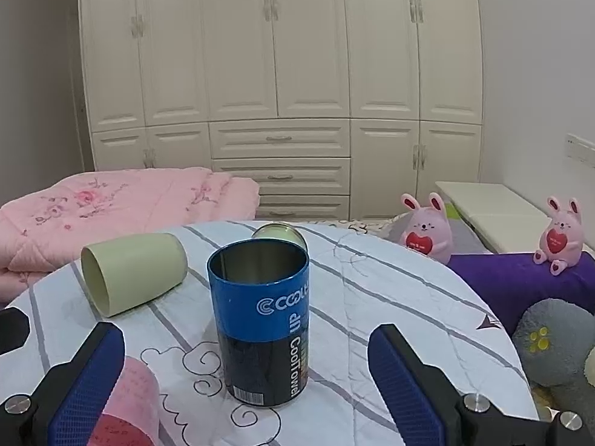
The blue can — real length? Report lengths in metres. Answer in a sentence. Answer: It comes to about 0.122 m.
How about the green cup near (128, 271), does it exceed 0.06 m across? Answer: yes
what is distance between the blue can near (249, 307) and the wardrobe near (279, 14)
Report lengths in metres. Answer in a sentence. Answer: I'd say 2.003 m.
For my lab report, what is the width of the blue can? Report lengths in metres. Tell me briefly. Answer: 0.059 m
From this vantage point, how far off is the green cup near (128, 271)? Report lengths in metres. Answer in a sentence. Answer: It's 0.364 m away.
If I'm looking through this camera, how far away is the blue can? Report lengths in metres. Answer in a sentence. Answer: I'd say 0.219 m.
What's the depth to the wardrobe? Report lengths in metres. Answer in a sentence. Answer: I'd estimate 1.787 m.
